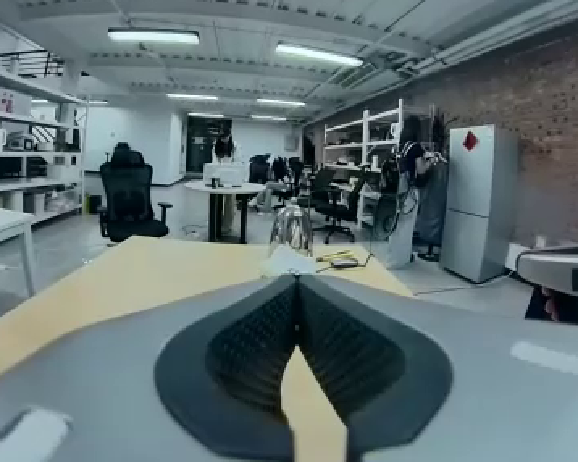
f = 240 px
proximity winner the point at [268, 172] vs the point at [134, 29] - the point at [134, 29]
the point at [176, 264] or the point at [231, 68] farther away - the point at [231, 68]
far object the point at [462, 133] vs the point at [194, 120] - the point at [194, 120]
3D distance between the point at [134, 29] and the point at [194, 120] - 9.8 feet
